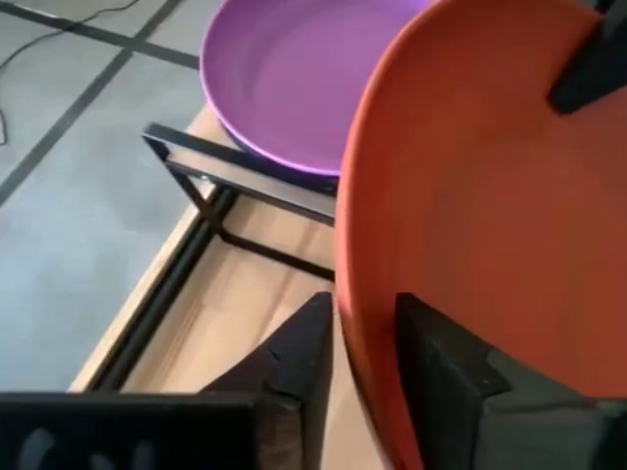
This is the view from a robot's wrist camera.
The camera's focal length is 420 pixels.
So how far is the bowl at (550, 248) from the purple plate at (290, 78) in inches? Tell me briefly.

Roughly 8.2 inches in a straight line.

The spot at (1, 295) is it farther from camera than the bowl at (550, 248)? (yes/no)

yes

Tell me the distance from the viewpoint to the spot at (419, 99). I need it in inches. Tell me briefly.

Somewhere near 5.2 inches.

Of the purple plate at (290, 78) and the spot at (15, 112), which is a longer way from the camera? Tell me briefly.

The spot at (15, 112) is the farther one.

For this image, determine the depth of the spot at (571, 89). I need it in inches. Tell me briefly.

Approximately 6.2 inches.

which one is more distant the spot at (585, 294) or the spot at (534, 381)
Tell me briefly.

Looks like the spot at (585, 294).

how far away is the spot at (440, 329) from the camera in this shot
I need it in inches. Tell me briefly.

Roughly 3.2 inches.

